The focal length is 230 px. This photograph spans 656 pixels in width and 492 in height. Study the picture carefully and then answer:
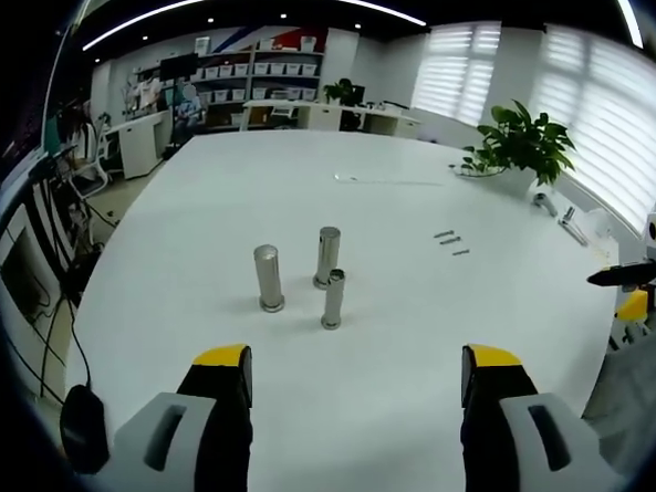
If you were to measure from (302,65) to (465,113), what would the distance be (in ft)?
11.193

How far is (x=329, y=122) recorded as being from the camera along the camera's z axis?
8.676 ft

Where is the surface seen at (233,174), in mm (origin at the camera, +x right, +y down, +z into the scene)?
(-210, -157, 473)

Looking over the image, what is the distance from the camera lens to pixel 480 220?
424mm

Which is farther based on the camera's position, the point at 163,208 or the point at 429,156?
the point at 429,156

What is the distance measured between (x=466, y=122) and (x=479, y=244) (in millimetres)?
3225

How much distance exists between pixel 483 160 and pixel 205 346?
2.933 feet

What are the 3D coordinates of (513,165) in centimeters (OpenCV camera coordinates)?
(63.4, -28.6, 58.9)

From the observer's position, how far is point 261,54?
3.423 meters

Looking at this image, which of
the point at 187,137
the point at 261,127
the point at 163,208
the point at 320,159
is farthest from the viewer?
the point at 261,127

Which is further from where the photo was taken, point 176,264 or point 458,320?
point 176,264

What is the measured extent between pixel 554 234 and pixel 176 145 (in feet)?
13.223

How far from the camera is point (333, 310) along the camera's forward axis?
192mm

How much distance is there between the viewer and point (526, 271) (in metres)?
0.297

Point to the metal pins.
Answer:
(324, 272)

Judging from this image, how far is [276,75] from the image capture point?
381.7 cm

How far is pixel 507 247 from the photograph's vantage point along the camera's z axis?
1.162 feet

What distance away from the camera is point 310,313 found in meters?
0.219
